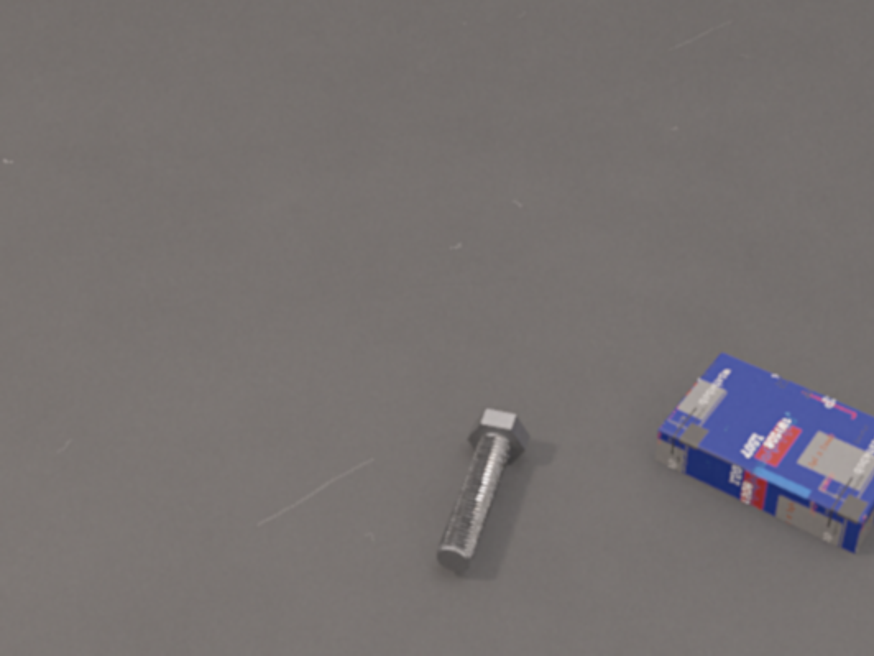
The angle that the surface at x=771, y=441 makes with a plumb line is 90 degrees.
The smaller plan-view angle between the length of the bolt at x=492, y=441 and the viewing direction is 19 degrees.
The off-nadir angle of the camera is 48 degrees.
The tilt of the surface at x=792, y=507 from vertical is 0 degrees.
